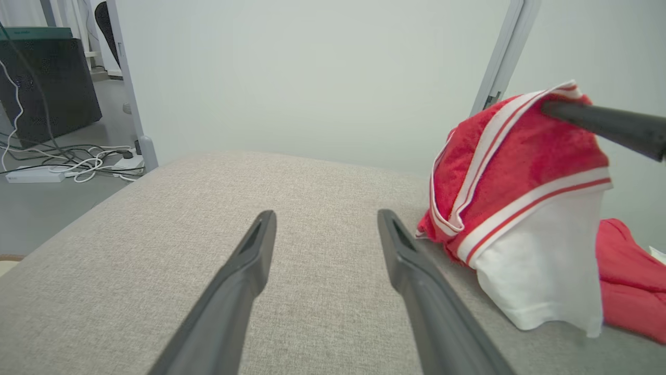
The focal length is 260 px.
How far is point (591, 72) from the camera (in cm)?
60.1
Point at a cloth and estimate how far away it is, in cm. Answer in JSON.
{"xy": [521, 178], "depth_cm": 20.6}
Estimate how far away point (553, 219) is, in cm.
19.9
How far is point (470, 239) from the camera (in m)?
0.224
